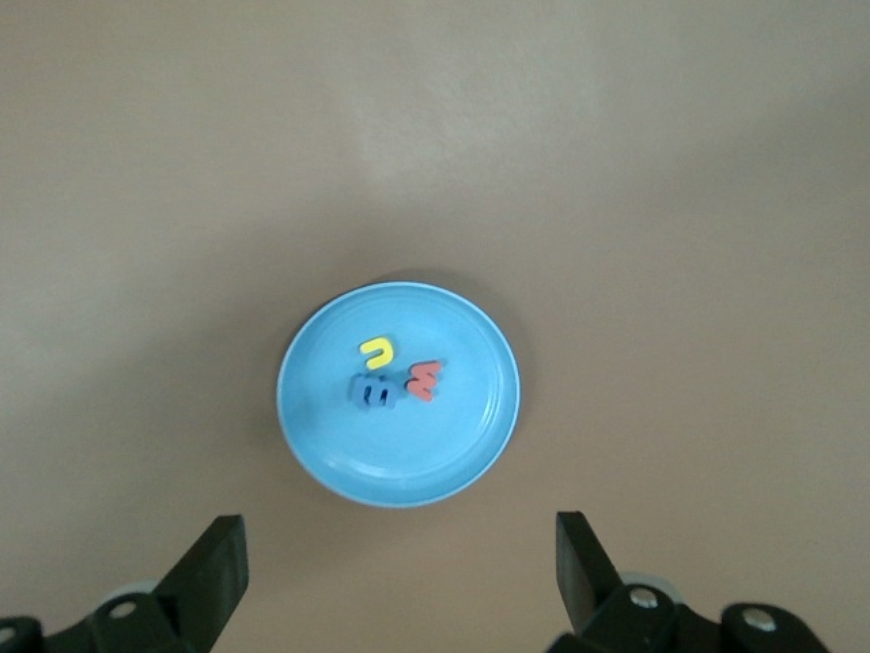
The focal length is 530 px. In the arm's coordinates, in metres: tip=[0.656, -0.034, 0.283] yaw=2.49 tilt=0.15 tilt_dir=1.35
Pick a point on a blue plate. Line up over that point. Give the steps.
Blue plate: pixel (415, 452)
Where the gripper would land: (400, 317)
Gap right in the image ~ 0.010 m
Gap up in the image ~ -0.122 m
Image right, in the arm's axes = (cos(yaw), sin(yaw)) = (cos(2.49), sin(2.49)) = (-0.795, 0.606)
Image up, in the arm's axes = (-sin(yaw), cos(yaw)) = (-0.606, -0.795)
Move = gap right * image right + gap up * image up = 0.010 * (-0.795, 0.606) + (-0.122) * (-0.606, -0.795) = (0.066, 0.103) m
Goal = tip + move = (0.656, -0.034) + (0.066, 0.103) = (0.722, 0.069) m
Length of the move = sqrt(0.066**2 + 0.103**2) = 0.122 m
Already lined up (within 0.02 m)? 0.122 >= 0.02, so no
